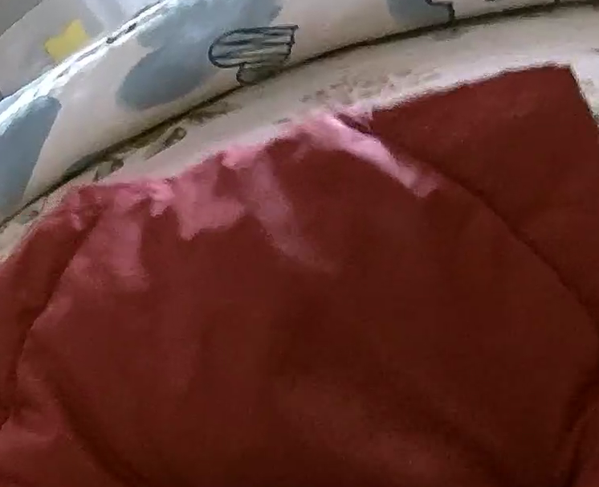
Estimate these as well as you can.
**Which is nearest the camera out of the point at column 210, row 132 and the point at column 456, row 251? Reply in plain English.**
Of the point at column 456, row 251 and the point at column 210, row 132, the one nearer the lens is the point at column 456, row 251.

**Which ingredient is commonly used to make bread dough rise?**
Yeast

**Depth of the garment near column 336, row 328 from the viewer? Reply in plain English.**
The scene depth at the garment near column 336, row 328 is 0.107 m.

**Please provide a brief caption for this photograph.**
Dark red fabric on patterned bedding

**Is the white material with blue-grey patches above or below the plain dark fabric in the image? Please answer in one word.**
Above

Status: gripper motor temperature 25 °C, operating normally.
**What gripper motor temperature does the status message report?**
25 °C

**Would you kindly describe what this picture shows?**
A dark red piece of fabric with a gathered edge and visible seams lies on a pale surface, with white material bearing blue-grey patches and dark line drawings behind it.

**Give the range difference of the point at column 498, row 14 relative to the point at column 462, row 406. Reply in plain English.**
How much farther the point at column 498, row 14 is than the point at column 462, row 406 from the camera: 0.408 m.

